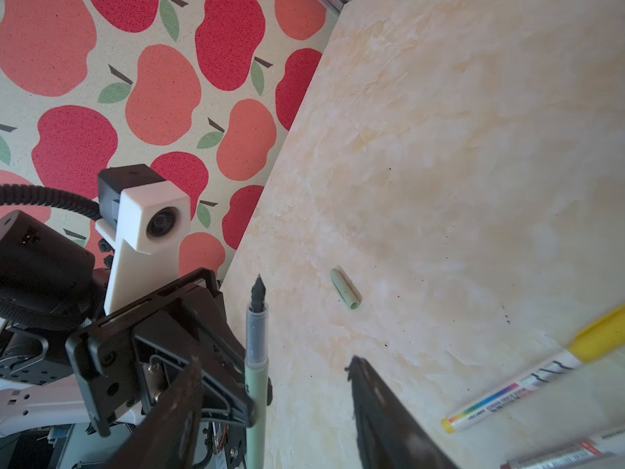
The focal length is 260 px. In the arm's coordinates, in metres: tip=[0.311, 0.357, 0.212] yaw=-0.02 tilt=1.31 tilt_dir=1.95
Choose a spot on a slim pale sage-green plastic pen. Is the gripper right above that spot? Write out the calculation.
Slim pale sage-green plastic pen: pixel (257, 360)
Where the gripper would land: (499, 398)
Gap right in the picture ≈ -0.028 m
Gap up in the picture ≈ 0.008 m
Picture right, in the arm's axes = (cos(yaw), sin(yaw)) = (cos(-0.02), sin(-0.02)) = (1.000, -0.020)
Picture up, in the arm's axes = (-sin(yaw), cos(yaw)) = (0.020, 1.000)
Move = gap right * picture right + gap up * picture up = -0.028 * (1.000, -0.020) + 0.008 * (0.020, 1.000) = (-0.028, 0.009) m
Goal = tip + move = (0.311, 0.357) + (-0.028, 0.009) = (0.283, 0.366) m
Length of the move = sqrt((-0.028)^2 + 0.009^2) = 0.029 m
Lined up (within 0.02 m)? 0.029 >= 0.02, so no
